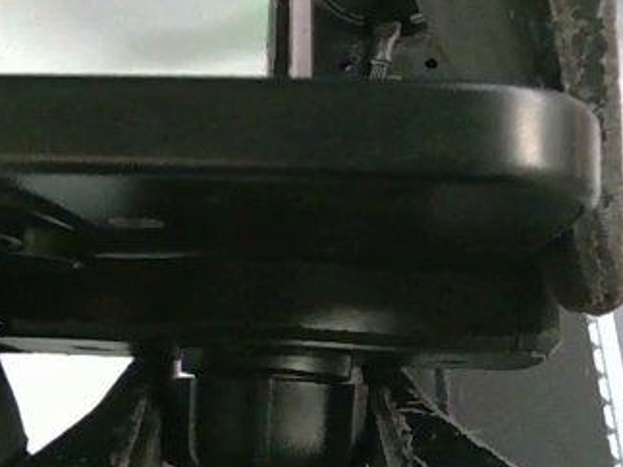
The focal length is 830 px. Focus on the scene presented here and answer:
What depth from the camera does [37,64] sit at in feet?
1.343

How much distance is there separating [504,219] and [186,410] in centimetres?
5.3

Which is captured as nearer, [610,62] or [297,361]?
[610,62]

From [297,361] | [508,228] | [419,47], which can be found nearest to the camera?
[508,228]

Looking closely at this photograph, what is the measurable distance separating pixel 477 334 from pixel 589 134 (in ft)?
0.114

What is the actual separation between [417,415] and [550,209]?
0.041 meters

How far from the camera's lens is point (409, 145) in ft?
0.201

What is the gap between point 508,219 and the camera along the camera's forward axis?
7.2 centimetres

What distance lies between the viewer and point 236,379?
0.104 m

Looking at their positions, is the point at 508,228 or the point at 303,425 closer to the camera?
the point at 508,228

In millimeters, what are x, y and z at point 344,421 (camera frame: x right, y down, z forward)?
(4, 24, 104)

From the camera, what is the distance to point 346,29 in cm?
40.2

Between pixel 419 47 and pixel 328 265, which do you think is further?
pixel 419 47

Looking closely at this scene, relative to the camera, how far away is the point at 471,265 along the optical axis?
0.297ft

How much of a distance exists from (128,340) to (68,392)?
240 millimetres

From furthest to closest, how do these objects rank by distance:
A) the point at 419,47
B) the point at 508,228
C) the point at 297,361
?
the point at 419,47 > the point at 297,361 > the point at 508,228

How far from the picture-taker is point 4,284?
9.8cm

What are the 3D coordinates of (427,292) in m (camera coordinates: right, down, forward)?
(0.013, 0.007, 0.094)

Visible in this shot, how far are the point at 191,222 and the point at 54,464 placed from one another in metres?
0.030

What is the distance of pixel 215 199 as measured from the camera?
68 mm

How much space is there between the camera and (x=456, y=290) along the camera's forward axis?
0.310 ft

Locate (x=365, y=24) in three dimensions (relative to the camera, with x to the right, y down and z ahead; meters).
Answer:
(0.025, -0.099, 0.398)

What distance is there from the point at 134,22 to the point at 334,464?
372 mm
